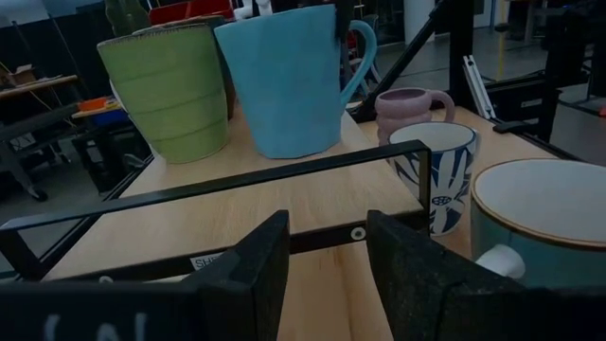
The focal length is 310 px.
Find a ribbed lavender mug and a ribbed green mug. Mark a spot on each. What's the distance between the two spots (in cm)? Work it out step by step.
Ribbed lavender mug: at (402, 104), depth ~ 45.5 cm
Ribbed green mug: at (161, 62), depth ~ 22.1 cm
Difference in the image plane ~ 25.1 cm
Depth difference = 45.5 - 22.1 = 23.4 cm
Total distance = sqrt(difference in the image plane**2 + depth difference**2) = sqrt(25.1**2 + 23.4**2) = 34.3 cm
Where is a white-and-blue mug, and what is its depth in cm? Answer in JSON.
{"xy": [451, 138], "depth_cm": 31.9}
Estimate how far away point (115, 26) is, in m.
0.54
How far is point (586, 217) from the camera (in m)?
0.17
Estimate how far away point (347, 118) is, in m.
0.29
